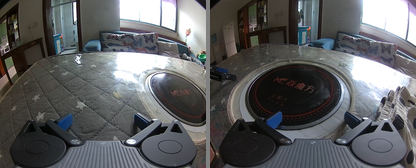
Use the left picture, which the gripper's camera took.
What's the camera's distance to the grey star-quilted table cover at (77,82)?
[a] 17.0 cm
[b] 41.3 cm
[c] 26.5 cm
[c] 26.5 cm

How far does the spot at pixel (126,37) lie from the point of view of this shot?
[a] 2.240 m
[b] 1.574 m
[b] 1.574 m

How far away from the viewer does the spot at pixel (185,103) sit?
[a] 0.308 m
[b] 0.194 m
[b] 0.194 m

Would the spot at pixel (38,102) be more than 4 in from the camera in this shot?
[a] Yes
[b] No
[a] Yes

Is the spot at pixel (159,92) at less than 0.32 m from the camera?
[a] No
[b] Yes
[b] Yes

